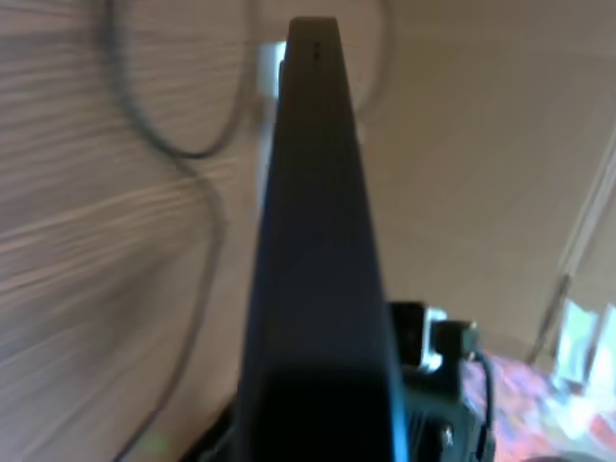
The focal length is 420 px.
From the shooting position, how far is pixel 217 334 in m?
0.523

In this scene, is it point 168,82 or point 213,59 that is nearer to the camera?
point 168,82

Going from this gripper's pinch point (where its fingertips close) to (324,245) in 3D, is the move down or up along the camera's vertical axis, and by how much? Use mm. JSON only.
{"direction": "up", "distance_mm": 32}

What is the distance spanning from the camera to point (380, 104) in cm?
81.6

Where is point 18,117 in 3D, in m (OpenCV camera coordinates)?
(-0.169, -0.066, 0.246)

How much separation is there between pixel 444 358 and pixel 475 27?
0.660 m

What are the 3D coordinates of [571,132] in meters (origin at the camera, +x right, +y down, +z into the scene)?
(0.450, -0.167, 0.691)

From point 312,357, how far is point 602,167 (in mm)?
821

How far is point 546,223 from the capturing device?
755 mm

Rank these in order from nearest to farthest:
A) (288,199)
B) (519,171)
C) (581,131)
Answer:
(288,199) < (581,131) < (519,171)

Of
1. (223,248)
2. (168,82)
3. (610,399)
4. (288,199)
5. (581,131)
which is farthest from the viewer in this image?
(610,399)

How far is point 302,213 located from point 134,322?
0.361 metres

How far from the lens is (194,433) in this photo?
21.14 inches

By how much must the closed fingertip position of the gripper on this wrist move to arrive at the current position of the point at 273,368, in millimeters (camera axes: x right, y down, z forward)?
(-6, -18, -46)

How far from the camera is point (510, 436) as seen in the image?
3.123 ft

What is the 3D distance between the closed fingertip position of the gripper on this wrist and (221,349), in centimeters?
47.9

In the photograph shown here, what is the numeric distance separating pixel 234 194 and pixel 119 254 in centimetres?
16.0

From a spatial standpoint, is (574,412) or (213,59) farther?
(574,412)

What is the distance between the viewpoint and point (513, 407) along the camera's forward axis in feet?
3.017

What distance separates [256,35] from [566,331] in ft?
2.589

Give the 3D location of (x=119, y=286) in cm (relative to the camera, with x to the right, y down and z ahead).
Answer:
(-15.8, 4.7, 35.5)

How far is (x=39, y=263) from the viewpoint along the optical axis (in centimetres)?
28.3

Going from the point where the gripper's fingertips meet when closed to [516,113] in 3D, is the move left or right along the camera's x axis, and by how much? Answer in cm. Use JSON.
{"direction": "right", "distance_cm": 36.5}

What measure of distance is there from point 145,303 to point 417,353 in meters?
0.257

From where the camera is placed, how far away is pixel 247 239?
1.727 feet

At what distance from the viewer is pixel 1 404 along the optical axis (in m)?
0.286

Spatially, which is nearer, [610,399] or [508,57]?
[508,57]
